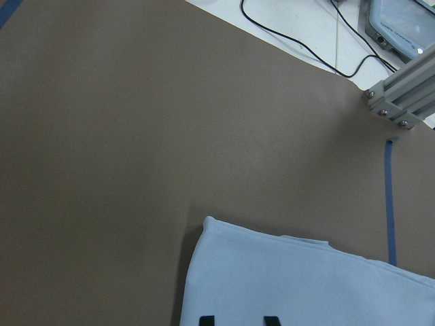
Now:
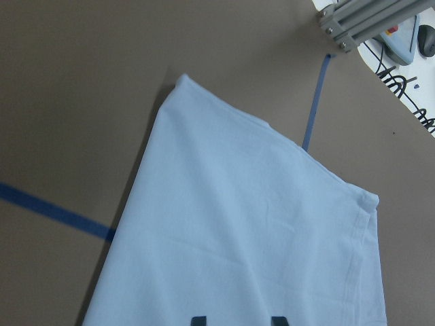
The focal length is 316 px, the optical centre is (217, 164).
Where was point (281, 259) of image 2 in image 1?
out of view
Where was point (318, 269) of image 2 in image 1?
out of view
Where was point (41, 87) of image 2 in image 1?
out of view
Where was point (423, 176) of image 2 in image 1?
out of view
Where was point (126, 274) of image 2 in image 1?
out of view
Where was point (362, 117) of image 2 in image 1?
out of view
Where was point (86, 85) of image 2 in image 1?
out of view
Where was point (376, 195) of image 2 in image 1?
out of view
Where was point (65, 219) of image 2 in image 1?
out of view
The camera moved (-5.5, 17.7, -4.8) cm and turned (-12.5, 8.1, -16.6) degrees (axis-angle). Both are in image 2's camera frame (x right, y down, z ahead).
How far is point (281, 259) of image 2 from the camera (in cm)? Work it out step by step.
In image 1: out of view, so can't triangulate
Depth by eye ≈ 31.4 cm
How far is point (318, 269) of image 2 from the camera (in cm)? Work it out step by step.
In image 1: out of view, so can't triangulate
Depth by eye ≈ 34.4 cm
